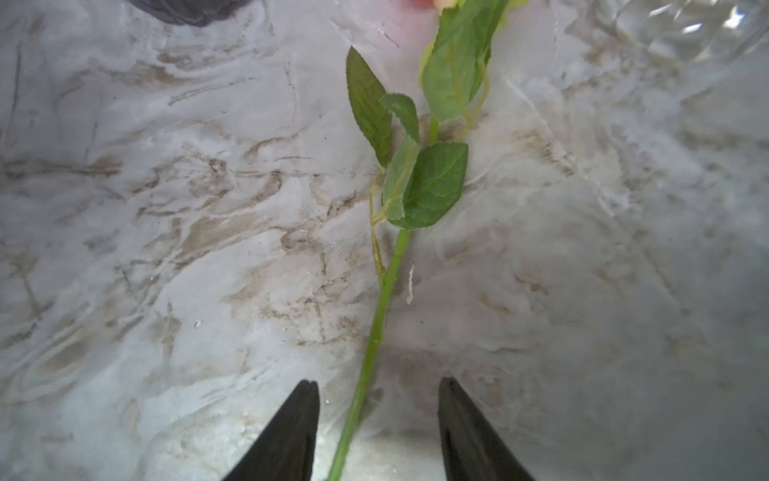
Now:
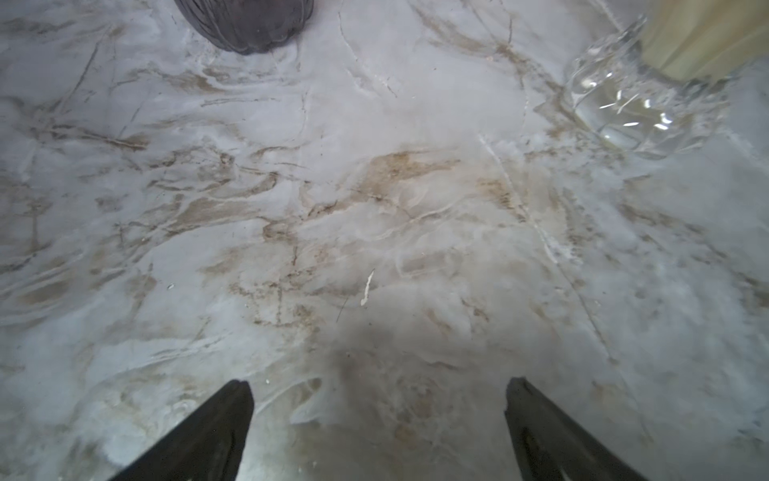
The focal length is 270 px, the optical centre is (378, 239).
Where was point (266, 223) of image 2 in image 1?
[282, 232]
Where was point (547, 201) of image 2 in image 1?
[595, 144]
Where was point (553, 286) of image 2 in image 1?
[613, 242]
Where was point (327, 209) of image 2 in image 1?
[347, 203]
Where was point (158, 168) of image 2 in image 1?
[142, 193]
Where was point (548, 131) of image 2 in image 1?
[586, 56]
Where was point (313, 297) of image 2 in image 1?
[354, 305]
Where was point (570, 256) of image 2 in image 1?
[628, 205]
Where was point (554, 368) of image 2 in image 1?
[624, 330]
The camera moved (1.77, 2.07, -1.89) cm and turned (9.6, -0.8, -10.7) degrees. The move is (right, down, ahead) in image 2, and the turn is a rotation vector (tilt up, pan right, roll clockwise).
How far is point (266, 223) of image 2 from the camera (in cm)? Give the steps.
Match in image 1: (282, 232)
Lens distortion: small
With the camera's turn undone = (282, 232) rotated by (-9.6, 0.8, 10.7) degrees = (285, 260)
Shift in y = 260 - 223 = 37 px
Pixels from centre = 260 - 239 = 21 px
Depth = (focal length * move down - pixels from centre * move ahead) / shift = (270 * 2.07 - 21 * (-1.89)) / 37 = (558.9 - (-39.69)) / 37 = 598.59 / 37 = 16.2 cm
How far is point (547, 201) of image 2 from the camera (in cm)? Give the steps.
Match in image 1: (595, 144)
Lens distortion: small
With the camera's turn undone = (595, 144) rotated by (-9.6, 0.8, 10.7) degrees = (604, 232)
Shift in x = 604 - 547 = 57 px
Pixels from centre = 604 - 378 = 226 px
Depth = (focal length * move right - pixels from centre * move ahead) / shift = (270 * 1.77 - 226 * (-1.89)) / 57 = (477.9 - (-427.14)) / 57 = 905.04 / 57 = 15.9 cm
